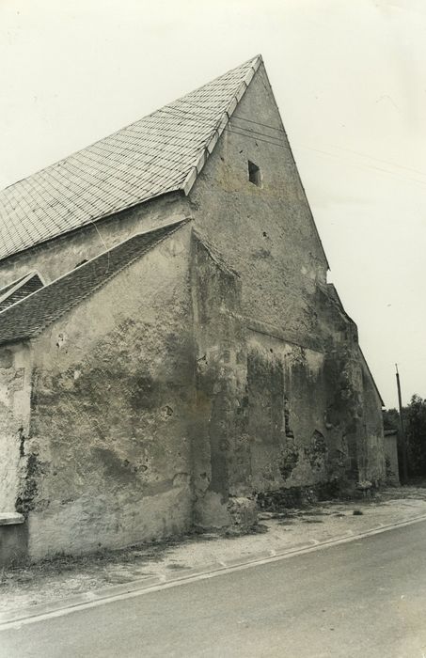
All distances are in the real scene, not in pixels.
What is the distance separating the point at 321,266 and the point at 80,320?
33.3ft

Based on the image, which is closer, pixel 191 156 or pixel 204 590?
pixel 204 590

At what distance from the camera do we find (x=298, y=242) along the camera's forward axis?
53.0ft

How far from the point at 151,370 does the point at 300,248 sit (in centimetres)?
781

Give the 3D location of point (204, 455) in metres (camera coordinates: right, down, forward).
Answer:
(-0.16, 2.42, 10.53)

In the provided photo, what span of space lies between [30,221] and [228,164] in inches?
278

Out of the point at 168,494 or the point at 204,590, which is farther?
the point at 168,494

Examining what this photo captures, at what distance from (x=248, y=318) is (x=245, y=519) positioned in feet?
16.3

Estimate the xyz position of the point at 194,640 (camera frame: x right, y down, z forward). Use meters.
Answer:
(-0.16, 2.69, 4.75)

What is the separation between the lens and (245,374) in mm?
11438

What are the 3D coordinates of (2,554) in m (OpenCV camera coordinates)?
(-2.82, 3.01, 7.38)

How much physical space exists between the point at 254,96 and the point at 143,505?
37.9 ft

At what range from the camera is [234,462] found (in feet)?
34.8

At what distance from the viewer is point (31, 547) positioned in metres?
7.70

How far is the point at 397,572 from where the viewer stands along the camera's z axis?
6797 mm

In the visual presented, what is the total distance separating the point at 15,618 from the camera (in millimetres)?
5617

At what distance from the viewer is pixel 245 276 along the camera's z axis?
44.8 ft

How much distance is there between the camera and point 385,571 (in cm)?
687

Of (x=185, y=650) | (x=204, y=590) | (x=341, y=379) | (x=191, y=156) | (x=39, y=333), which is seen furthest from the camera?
(x=341, y=379)

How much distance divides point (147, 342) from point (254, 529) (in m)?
4.12

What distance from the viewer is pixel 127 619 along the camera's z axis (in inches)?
214

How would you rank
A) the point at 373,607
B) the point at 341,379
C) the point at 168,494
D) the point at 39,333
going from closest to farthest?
the point at 373,607
the point at 39,333
the point at 168,494
the point at 341,379

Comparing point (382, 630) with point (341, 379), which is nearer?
point (382, 630)
